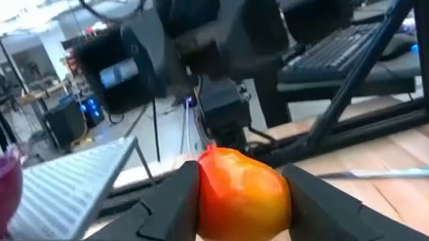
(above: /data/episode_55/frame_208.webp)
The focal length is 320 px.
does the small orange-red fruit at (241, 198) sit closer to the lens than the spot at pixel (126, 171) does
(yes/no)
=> yes
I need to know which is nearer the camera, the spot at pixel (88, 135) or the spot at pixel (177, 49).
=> spot at pixel (177, 49)
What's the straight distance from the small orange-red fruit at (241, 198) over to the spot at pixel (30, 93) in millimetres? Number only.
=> 4782
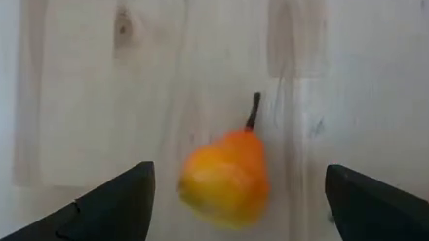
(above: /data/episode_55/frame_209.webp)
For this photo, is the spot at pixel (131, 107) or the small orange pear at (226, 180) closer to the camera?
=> small orange pear at (226, 180)
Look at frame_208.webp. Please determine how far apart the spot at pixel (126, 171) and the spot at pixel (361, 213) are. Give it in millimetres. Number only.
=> 693
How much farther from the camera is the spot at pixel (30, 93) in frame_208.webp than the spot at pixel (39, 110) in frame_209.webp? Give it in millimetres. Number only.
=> 4036
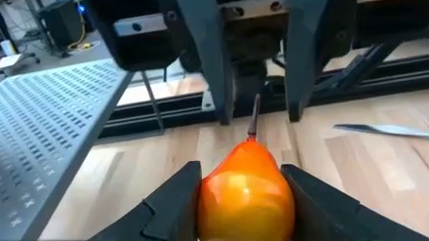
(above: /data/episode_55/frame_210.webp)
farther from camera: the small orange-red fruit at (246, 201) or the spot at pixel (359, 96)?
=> spot at pixel (359, 96)
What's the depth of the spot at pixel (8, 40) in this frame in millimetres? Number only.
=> 3764
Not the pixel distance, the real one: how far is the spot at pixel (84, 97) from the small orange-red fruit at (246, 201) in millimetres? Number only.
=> 314
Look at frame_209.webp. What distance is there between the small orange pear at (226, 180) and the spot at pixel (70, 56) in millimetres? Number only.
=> 87
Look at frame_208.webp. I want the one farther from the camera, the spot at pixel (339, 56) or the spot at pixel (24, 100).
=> spot at pixel (24, 100)
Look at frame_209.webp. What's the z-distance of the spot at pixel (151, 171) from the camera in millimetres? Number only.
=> 103
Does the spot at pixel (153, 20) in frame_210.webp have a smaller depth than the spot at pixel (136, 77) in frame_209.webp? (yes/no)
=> no
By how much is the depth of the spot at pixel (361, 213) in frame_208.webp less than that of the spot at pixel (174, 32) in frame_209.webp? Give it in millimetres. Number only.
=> 61
